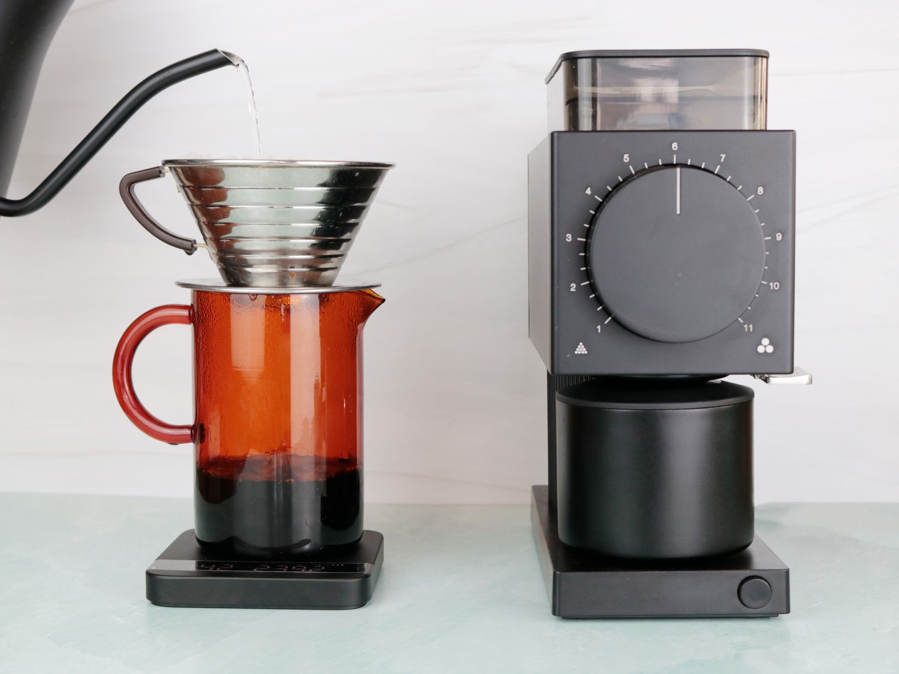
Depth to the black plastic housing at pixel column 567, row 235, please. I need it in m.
0.570 m.
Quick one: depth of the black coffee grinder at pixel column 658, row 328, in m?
0.566 m.
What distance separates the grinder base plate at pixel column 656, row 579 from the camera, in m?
0.583 m.
